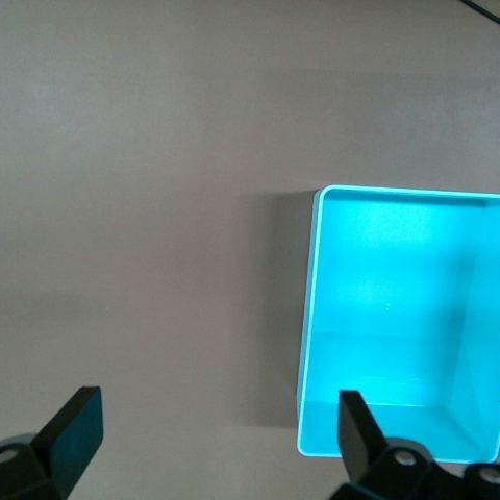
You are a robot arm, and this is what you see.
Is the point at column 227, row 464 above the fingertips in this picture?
no
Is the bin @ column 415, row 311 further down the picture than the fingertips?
no
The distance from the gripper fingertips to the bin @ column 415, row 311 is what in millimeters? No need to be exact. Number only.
420
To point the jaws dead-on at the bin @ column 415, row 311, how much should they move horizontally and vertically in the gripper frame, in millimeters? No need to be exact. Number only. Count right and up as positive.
(227, -59)
